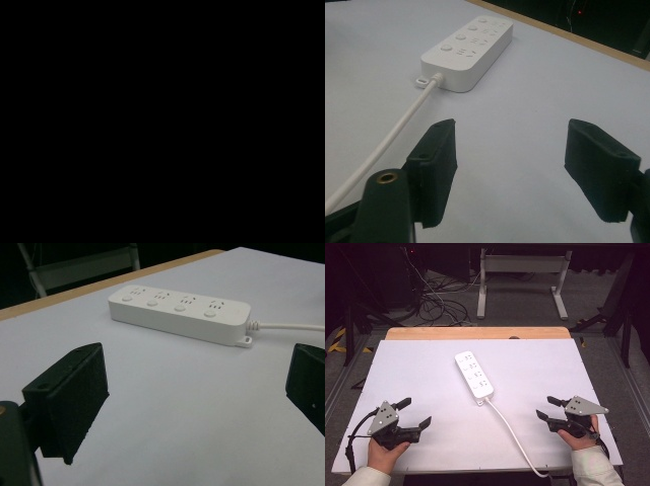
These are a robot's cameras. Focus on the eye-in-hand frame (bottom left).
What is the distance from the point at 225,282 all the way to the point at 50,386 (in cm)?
44.1

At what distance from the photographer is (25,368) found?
270 millimetres

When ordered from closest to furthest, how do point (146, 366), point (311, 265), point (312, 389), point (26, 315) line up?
point (312, 389), point (146, 366), point (26, 315), point (311, 265)

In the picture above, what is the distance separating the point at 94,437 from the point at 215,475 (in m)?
0.103

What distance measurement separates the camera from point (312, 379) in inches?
3.18

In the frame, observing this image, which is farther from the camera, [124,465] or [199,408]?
[199,408]

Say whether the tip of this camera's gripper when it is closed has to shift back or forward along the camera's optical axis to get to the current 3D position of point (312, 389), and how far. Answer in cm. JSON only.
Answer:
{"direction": "back", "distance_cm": 3.0}

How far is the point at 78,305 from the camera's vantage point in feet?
1.297

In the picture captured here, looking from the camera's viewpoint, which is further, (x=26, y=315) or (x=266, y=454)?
(x=26, y=315)

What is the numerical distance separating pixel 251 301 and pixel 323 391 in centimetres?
33.2

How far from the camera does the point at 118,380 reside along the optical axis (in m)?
0.242

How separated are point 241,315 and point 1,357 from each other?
307 mm

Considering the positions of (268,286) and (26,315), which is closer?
(26,315)

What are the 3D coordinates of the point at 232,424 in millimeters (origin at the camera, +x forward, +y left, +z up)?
(187, -62, -53)

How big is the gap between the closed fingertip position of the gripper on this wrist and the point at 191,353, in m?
0.161

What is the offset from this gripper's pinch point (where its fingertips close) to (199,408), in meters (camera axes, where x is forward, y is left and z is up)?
(0.094, -0.016, -0.039)

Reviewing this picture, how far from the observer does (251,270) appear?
49.2 cm

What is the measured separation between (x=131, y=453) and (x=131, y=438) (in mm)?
14

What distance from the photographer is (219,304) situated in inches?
11.84

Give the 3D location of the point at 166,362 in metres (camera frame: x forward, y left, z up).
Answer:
(0.259, -0.005, 0.002)

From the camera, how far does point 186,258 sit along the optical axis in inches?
24.61

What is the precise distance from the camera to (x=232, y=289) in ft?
1.362

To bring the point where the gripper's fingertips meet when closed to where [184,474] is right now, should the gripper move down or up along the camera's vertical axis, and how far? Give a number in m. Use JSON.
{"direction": "down", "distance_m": 0.078}

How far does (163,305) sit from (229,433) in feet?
0.651

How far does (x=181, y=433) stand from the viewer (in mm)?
185

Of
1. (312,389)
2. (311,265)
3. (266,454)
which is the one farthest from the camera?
(311,265)

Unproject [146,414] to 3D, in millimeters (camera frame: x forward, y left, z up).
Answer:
(204, 14, -46)
